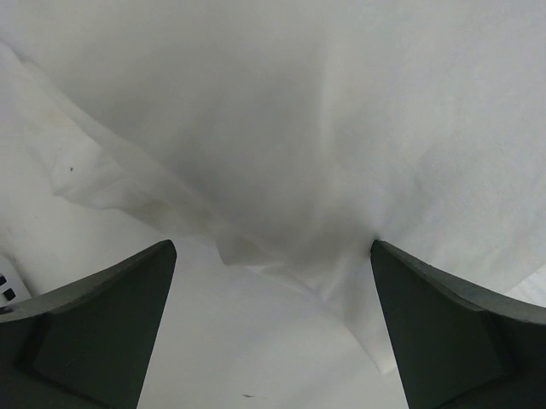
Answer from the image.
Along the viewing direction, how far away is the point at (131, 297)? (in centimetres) 10.7 centimetres.
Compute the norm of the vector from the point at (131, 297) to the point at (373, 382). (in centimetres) 16.7 centimetres.
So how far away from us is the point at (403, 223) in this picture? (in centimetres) 15.5 centimetres.
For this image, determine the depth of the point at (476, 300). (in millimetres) 81 millimetres.
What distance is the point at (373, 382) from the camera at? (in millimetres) 207 millimetres.
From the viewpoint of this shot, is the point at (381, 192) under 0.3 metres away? Yes.
